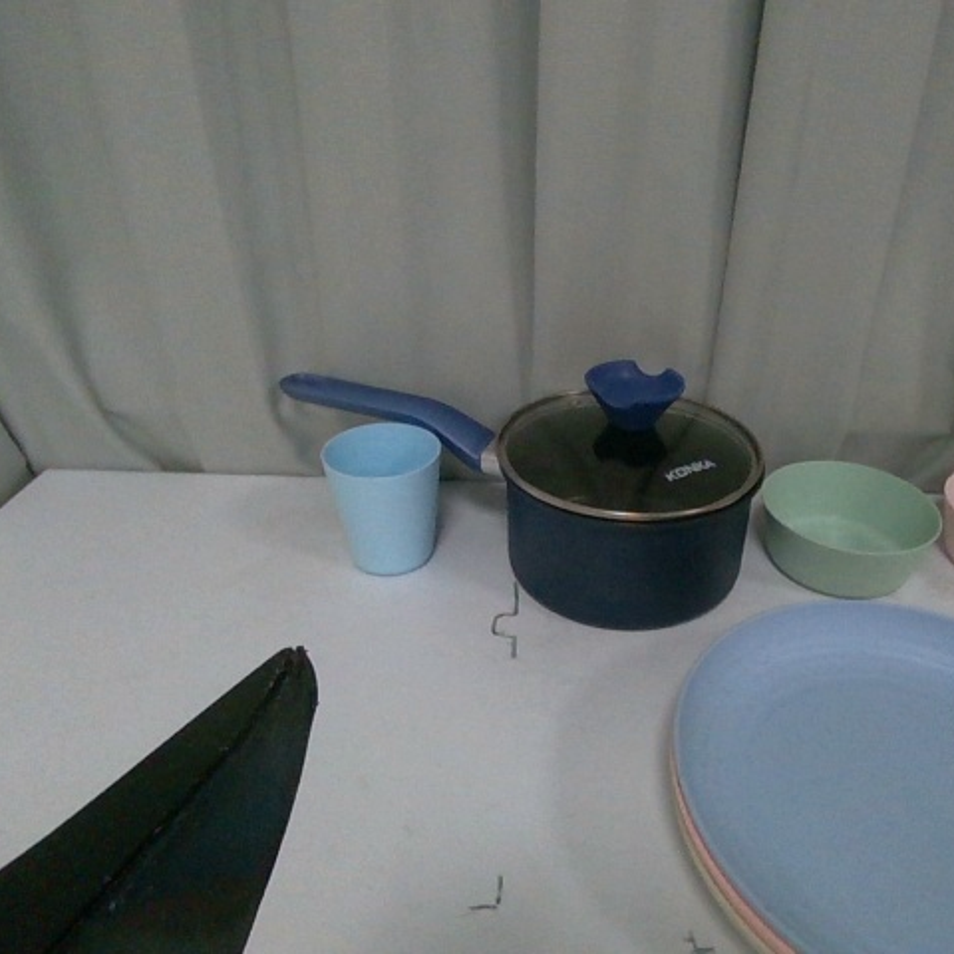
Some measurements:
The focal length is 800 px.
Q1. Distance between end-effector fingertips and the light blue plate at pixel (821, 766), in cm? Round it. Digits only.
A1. 34

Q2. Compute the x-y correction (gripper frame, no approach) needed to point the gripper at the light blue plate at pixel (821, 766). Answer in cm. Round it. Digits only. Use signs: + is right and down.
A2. (13, 25)

